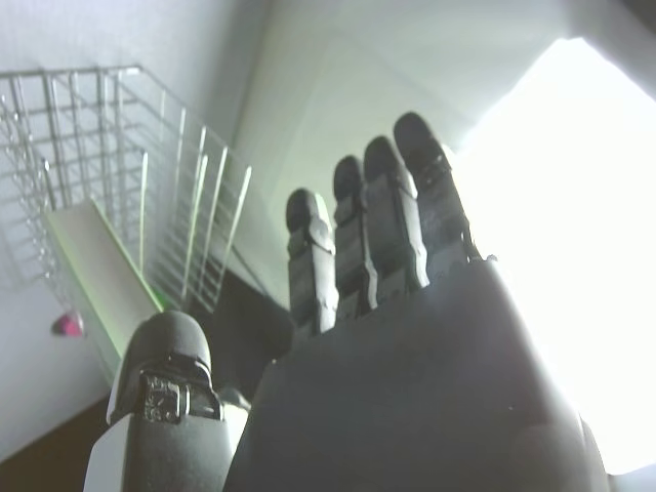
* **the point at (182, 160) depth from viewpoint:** 0.399 meters
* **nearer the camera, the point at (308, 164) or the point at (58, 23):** The point at (58, 23)
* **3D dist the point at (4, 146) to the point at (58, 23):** 0.105 meters
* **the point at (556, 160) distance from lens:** 0.342 meters
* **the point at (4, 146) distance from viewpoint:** 0.252 meters
